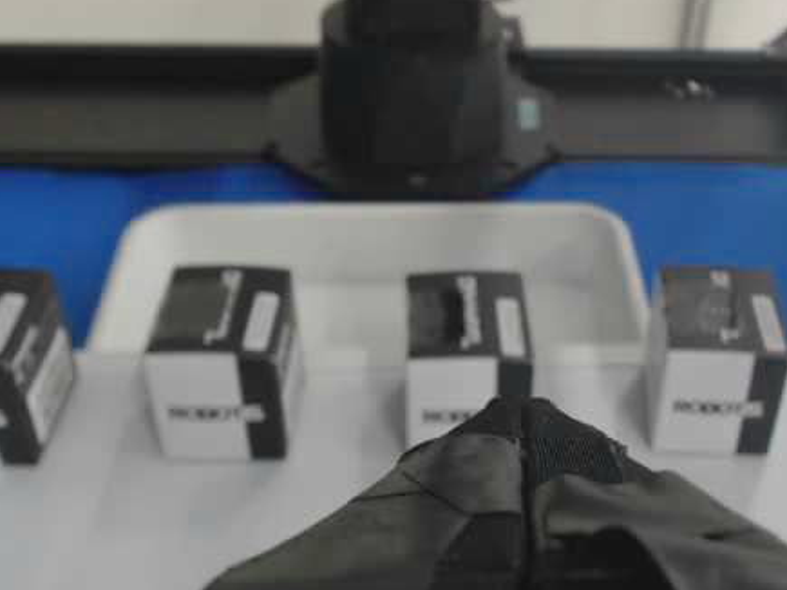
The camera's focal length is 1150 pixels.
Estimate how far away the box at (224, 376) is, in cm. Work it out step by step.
Real size ≈ 7.8 cm
Edge pixels: (224, 268), (224, 458)
Size in the image = 458 − 268 = 190 px
Depth = focal length × real size ÷ size in the image = 1150 × 7.8 ÷ 190 = 47.2 cm
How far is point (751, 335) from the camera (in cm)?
46.4
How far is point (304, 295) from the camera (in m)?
0.695
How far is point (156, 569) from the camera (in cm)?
42.8
